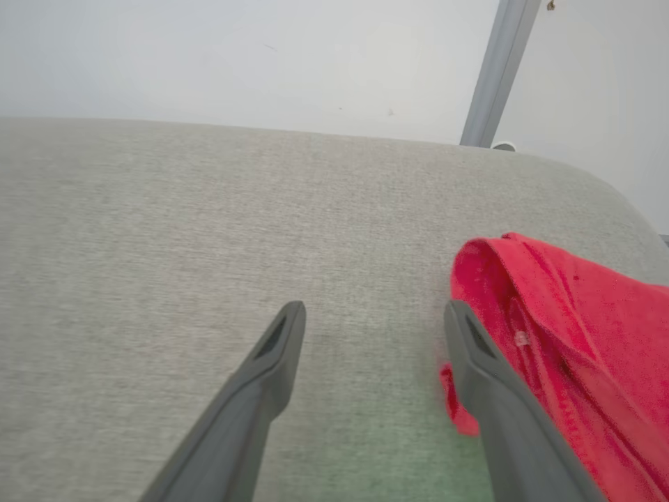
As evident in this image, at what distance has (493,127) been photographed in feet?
1.54

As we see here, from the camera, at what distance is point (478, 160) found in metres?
0.28

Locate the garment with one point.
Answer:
[624, 348]

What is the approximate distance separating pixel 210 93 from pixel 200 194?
29.6 centimetres

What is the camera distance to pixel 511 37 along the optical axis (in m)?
0.39

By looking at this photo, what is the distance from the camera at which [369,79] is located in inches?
17.08

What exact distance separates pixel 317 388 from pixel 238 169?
0.553 feet

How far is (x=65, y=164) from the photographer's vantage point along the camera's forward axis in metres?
0.25

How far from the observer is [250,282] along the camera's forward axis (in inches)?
7.07

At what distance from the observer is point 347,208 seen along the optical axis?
0.23 meters

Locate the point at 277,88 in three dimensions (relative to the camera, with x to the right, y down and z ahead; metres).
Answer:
(-0.073, -0.210, 0.449)

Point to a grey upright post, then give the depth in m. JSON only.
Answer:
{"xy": [498, 70], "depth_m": 0.414}

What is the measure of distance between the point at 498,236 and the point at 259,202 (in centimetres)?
15.6

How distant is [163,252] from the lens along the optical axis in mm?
191

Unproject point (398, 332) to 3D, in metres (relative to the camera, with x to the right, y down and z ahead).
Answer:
(0.031, 0.039, 0.162)

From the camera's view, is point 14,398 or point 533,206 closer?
point 14,398

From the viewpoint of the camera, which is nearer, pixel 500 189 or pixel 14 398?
pixel 14 398

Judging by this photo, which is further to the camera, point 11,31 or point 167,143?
point 11,31

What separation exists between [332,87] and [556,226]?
334 millimetres
